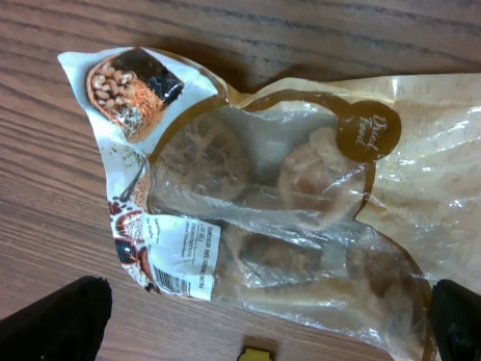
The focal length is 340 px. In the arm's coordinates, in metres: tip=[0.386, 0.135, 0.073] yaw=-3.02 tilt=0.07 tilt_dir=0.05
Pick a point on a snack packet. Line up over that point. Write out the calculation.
Snack packet: pixel (311, 196)
Where the gripper would land: (279, 207)
Offset right in the image ≈ 0.013 m
Offset up in the image ≈ 0.006 m
Image right, in the arm's axes = (cos(yaw), sin(yaw)) = (cos(-3.02), sin(-3.02)) = (-0.993, -0.121)
Image up, in the arm's axes = (-sin(yaw), cos(yaw)) = (0.121, -0.993)
Move = offset right × image right + offset up × image up = 0.013 × (-0.993, -0.121) + 0.006 × (0.121, -0.993) = (-0.012, -0.008) m
Target = tip + move = (0.386, 0.135) + (-0.012, -0.008) = (0.374, 0.127) m
Length of the move = √((-0.012)² + (-0.008)²) = 0.014 m
Lined up before moving (within 0.02 m)? 0.014 < 0.02, so yes
